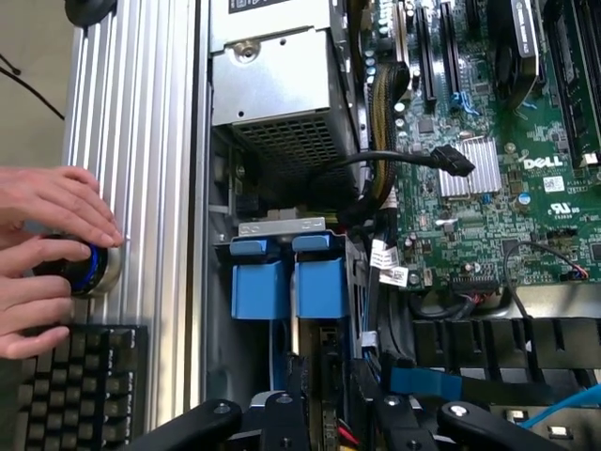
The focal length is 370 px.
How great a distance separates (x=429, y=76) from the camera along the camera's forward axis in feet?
1.03

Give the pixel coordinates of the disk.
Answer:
(321, 287)

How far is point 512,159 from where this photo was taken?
0.958ft

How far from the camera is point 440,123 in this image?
1.021ft

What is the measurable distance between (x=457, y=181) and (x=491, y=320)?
122 millimetres

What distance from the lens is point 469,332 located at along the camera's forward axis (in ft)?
0.69

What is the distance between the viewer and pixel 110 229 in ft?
1.23

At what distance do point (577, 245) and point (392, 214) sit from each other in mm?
143

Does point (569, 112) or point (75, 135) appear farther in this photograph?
point (75, 135)

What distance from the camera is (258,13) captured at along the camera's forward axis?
19.6 centimetres

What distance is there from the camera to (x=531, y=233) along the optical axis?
278mm

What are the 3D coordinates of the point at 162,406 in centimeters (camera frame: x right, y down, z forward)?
(-13.1, 16.9, 35.1)

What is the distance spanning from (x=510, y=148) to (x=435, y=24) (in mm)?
131

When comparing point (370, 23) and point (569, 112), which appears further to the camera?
point (370, 23)

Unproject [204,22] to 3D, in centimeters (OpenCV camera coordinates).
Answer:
(-5.3, -11.5, 20.2)

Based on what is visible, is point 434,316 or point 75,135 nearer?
point 434,316

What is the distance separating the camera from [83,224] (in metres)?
0.35

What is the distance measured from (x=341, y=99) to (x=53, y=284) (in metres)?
0.29
